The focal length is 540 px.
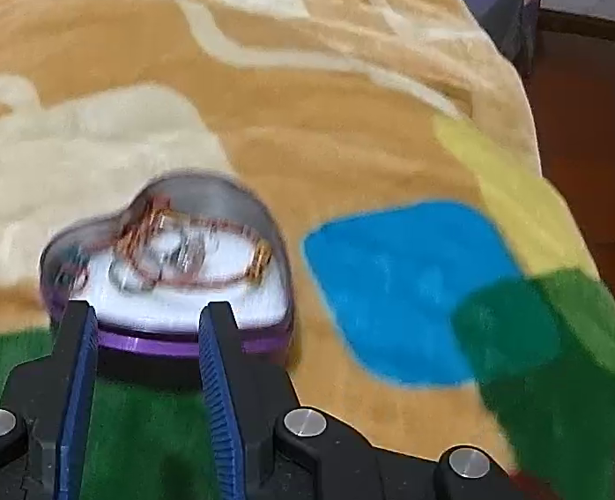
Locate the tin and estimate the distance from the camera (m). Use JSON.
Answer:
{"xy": [166, 281], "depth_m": 0.215}

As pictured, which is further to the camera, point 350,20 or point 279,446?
point 350,20

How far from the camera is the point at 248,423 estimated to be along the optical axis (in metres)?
0.09

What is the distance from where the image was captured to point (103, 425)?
19.0cm

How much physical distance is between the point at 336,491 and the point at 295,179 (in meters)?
0.23

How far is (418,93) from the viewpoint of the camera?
38.0cm

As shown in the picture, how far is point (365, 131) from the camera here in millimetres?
319

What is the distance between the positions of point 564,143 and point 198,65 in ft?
4.05

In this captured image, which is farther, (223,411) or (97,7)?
(97,7)

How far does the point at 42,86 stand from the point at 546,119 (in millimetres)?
1346

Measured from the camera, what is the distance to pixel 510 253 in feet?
0.89

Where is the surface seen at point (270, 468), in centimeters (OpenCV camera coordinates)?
(-0.4, 3.4, 8.0)

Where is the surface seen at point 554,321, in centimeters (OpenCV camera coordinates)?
(12.5, 3.7, 24.9)

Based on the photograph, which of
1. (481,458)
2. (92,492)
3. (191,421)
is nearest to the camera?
(481,458)

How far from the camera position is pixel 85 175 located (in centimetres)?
28.1

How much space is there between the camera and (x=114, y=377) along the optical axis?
19.7 centimetres

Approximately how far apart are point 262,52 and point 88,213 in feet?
0.55

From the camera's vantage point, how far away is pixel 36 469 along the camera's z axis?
0.07 metres
